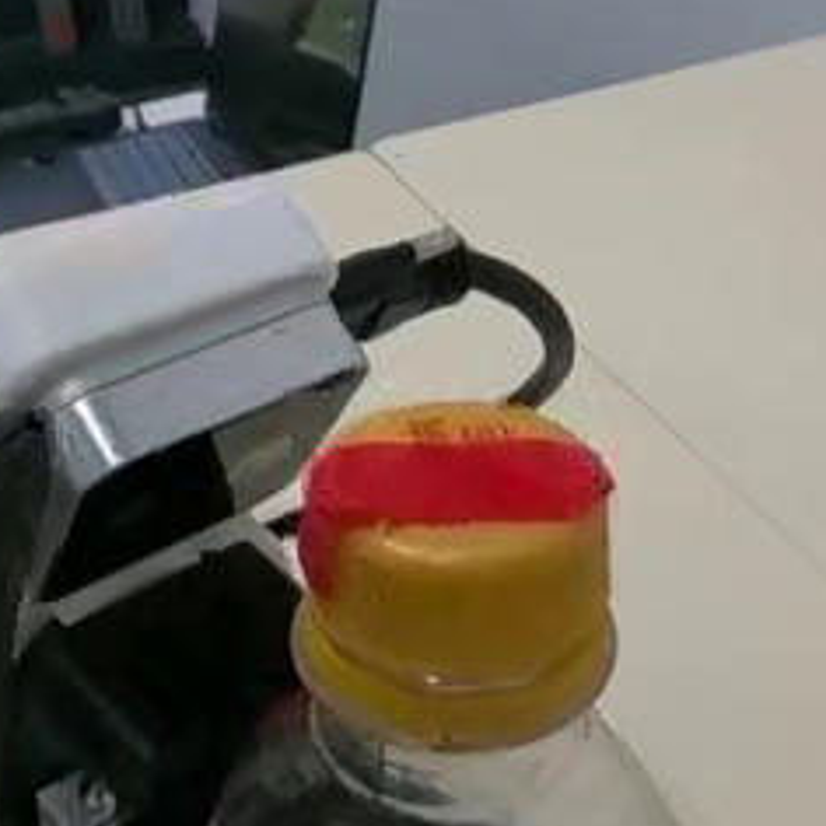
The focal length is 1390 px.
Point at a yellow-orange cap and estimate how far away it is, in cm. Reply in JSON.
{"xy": [453, 628], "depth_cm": 11.4}
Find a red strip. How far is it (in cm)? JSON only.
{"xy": [383, 481], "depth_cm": 12.0}
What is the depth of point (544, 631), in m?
0.116
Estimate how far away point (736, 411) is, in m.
0.496
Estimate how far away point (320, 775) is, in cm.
13.4
